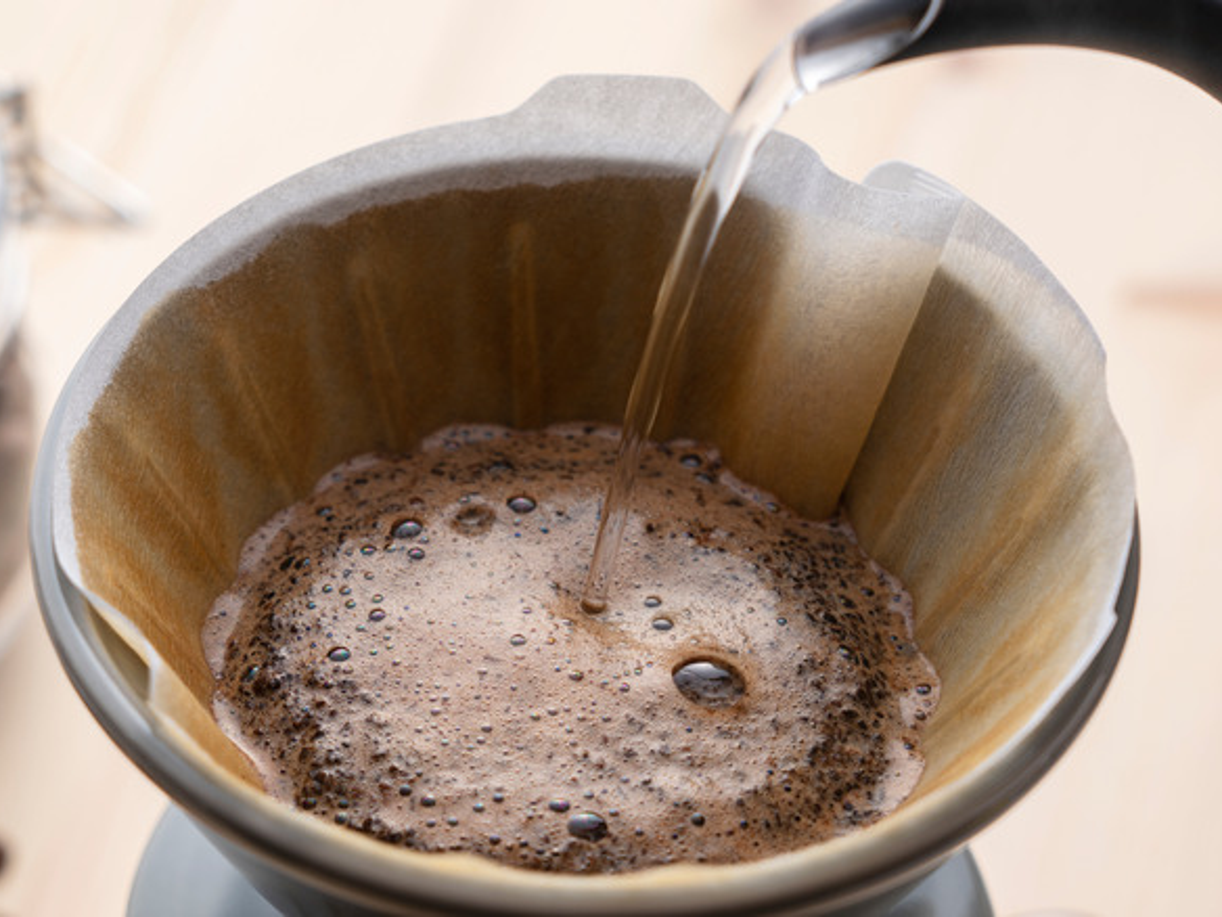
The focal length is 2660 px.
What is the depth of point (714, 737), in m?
0.268
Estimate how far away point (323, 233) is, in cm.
28.0
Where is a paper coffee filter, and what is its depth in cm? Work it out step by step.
Pixel: (557, 331)
Edge pixels: (97, 348), (1110, 415)
Size in the image = sqrt((1110 - 97)^2 + (415 - 348)^2) = 1015 px
True size: about 10.8 cm
Depth = focal length * true size / size in the image = 2660 * 10.8 / 1015 = 28.3 cm
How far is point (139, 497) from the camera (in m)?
0.266
